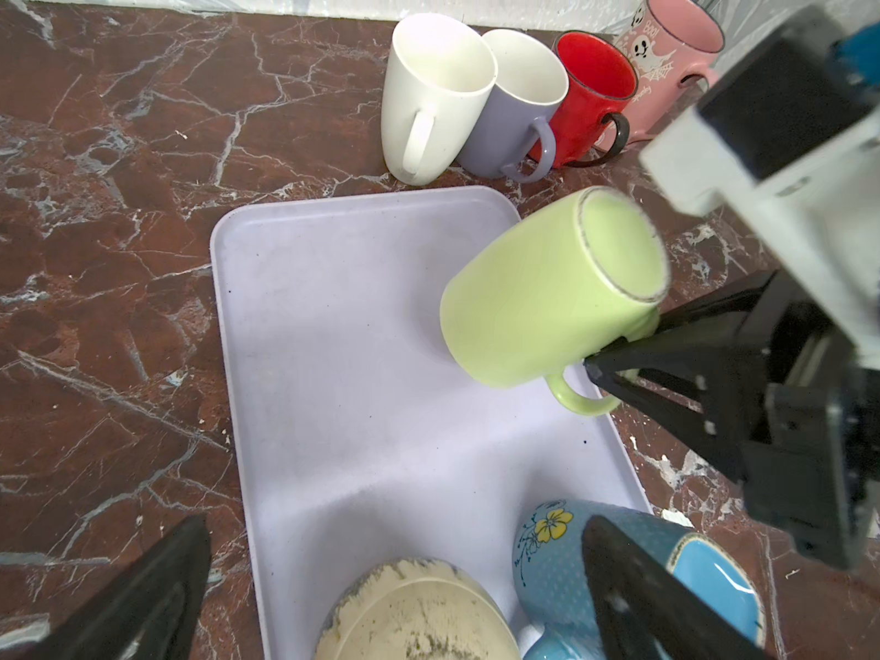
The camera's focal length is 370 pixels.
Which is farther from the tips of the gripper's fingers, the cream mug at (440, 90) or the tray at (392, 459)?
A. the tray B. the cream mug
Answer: B. the cream mug
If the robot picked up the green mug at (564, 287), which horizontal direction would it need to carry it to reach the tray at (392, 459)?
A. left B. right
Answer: A. left
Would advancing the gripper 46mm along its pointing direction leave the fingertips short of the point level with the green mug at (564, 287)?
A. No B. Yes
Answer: B. Yes
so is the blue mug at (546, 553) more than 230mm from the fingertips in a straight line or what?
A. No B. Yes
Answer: A. No
